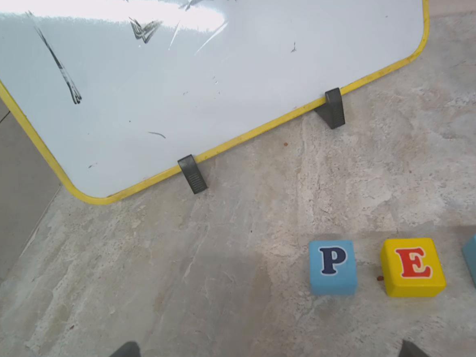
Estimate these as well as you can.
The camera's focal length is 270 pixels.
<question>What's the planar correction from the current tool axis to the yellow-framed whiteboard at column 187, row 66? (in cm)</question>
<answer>left: 6.3 cm, up: 7.6 cm</answer>
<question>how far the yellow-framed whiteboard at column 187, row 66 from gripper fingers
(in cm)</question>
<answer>19.4 cm</answer>
